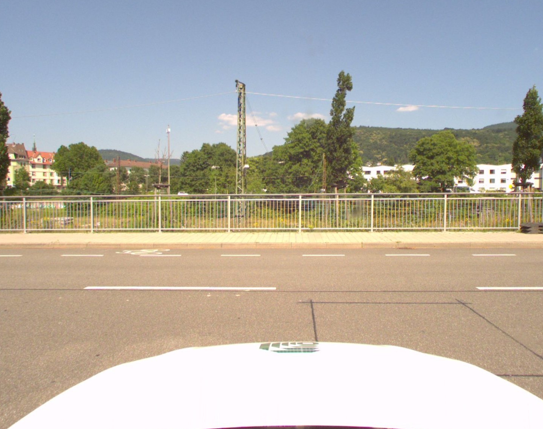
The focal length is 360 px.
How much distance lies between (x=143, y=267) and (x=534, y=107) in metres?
14.4

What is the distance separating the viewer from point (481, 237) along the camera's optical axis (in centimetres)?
1030

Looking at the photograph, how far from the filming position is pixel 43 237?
11446 millimetres

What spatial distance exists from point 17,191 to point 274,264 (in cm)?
1450

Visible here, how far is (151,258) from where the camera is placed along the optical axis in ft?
26.3

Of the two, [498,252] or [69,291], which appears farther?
[498,252]

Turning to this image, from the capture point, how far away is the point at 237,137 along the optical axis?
27176 mm

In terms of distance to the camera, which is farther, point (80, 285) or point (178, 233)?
point (178, 233)

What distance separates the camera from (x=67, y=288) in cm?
561

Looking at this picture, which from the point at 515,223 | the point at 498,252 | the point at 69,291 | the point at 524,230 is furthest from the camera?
the point at 515,223

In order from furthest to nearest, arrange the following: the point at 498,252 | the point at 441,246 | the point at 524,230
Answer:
the point at 524,230, the point at 441,246, the point at 498,252

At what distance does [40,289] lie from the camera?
18.3 ft

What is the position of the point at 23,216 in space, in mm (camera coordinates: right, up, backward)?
(-9176, -53, -13869)

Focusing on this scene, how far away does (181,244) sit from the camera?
1045cm

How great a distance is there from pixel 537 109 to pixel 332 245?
32.4 feet

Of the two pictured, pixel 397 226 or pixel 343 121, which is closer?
pixel 397 226

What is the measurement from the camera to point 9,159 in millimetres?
15723

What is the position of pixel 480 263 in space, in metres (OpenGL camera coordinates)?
(4.10, -0.93, -7.00)

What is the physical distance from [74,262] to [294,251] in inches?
190

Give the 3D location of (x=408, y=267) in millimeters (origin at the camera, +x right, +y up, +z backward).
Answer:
(2577, -964, -6727)

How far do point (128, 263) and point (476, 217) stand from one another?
10.8 m

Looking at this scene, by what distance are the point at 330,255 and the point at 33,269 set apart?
589 cm

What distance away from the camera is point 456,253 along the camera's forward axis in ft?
27.0
